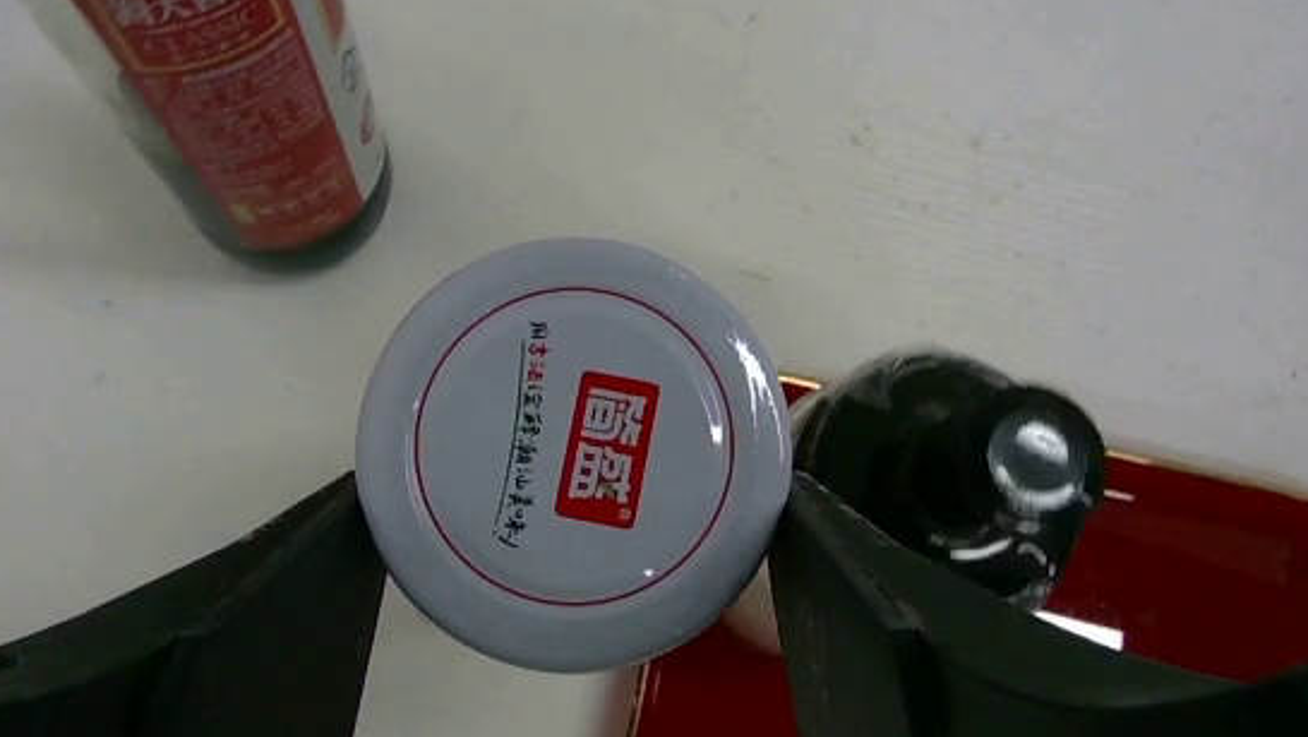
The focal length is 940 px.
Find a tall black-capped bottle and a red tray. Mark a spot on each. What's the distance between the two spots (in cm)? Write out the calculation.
Tall black-capped bottle: at (973, 466), depth ≈ 14.8 cm
Red tray: at (1230, 579), depth ≈ 29.6 cm
Difference in the image plane ≈ 14.9 cm
Depth difference = 29.6 - 14.8 = 14.8 cm
Total distance = √(difference in the image plane² + depth difference²) = √(14.9² + 14.8²) = 21.0 cm
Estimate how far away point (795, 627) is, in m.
0.13
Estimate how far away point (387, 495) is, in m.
0.13
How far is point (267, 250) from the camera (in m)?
0.27
